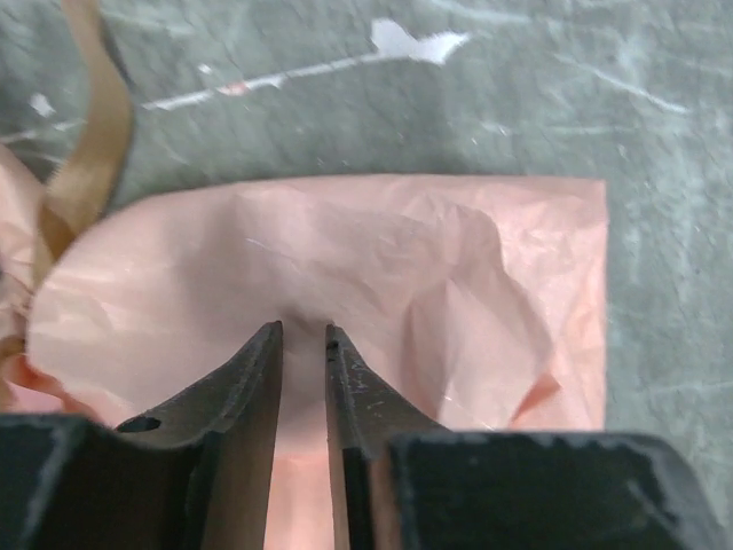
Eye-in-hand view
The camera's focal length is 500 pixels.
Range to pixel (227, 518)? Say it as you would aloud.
Seven centimetres
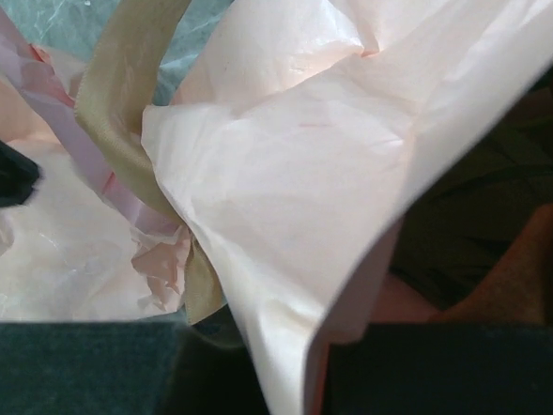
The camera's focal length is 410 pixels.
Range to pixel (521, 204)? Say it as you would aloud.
Eleven centimetres
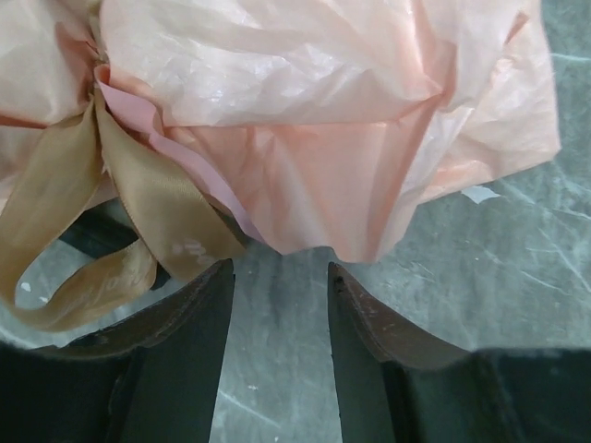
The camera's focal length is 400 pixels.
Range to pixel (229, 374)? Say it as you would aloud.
Twenty centimetres
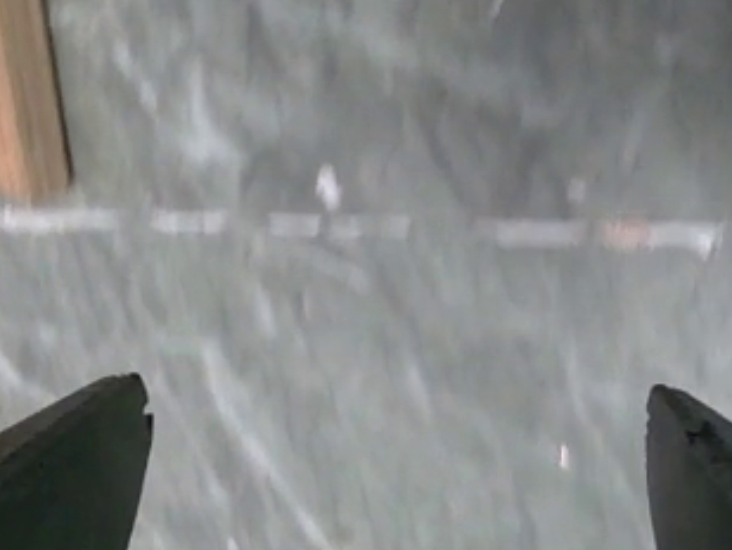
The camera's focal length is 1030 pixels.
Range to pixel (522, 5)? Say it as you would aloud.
Eighteen centimetres
